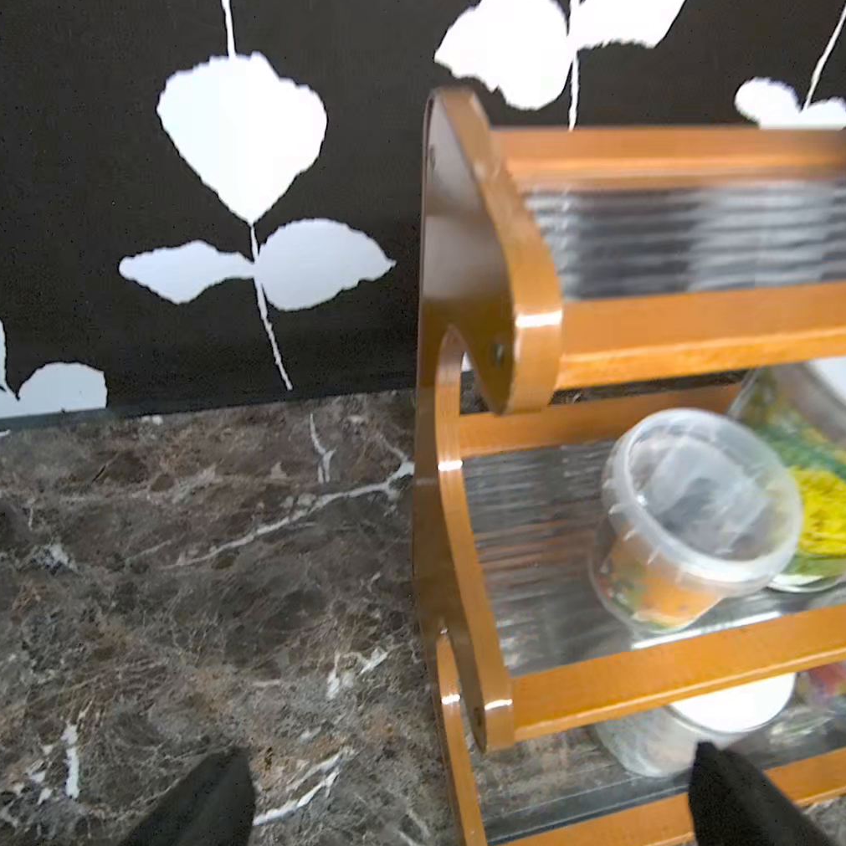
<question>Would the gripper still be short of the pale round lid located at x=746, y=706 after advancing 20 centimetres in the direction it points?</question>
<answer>No</answer>
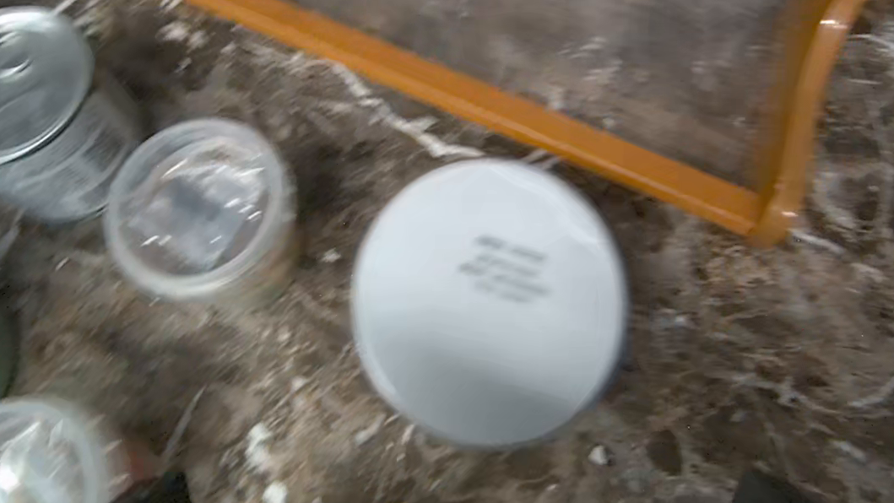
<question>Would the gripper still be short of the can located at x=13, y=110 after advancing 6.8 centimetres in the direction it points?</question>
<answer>Yes</answer>
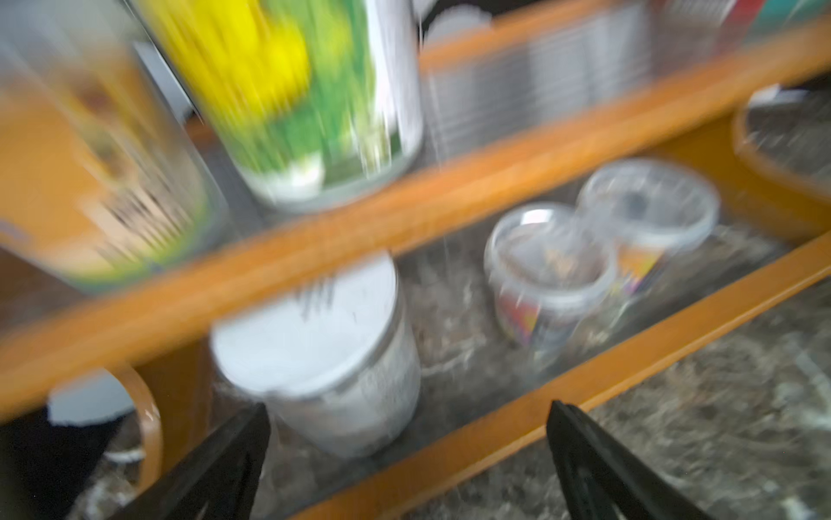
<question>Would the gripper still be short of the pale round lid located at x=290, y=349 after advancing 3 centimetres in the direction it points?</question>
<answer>No</answer>
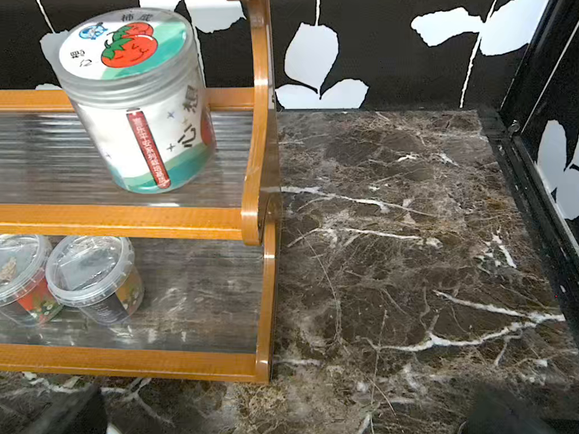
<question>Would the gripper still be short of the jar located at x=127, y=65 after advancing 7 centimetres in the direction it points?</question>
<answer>Yes</answer>
